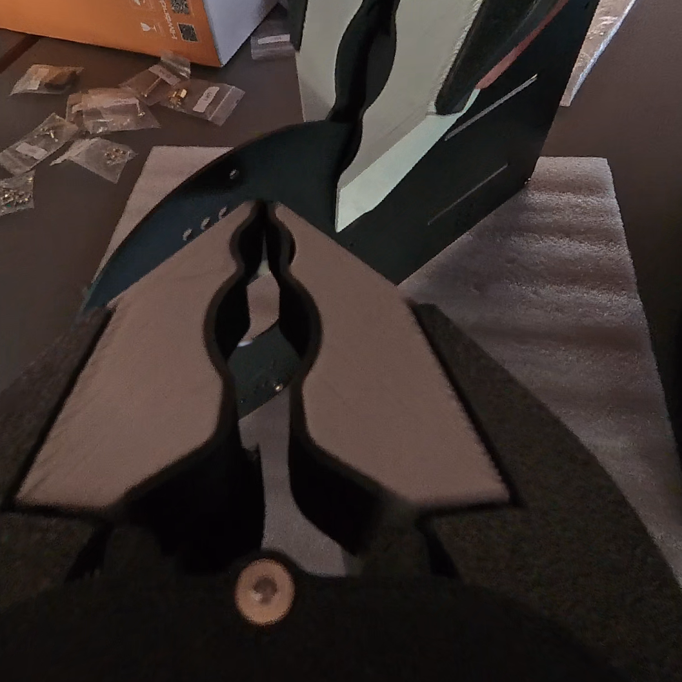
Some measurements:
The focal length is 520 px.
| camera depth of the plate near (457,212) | 28.4 cm |
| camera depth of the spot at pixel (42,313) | 30.5 cm |
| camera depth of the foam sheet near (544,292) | 29.7 cm |
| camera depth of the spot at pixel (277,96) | 38.4 cm |
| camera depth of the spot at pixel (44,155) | 36.6 cm |
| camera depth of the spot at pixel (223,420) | 7.5 cm |
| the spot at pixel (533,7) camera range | 12.5 cm |
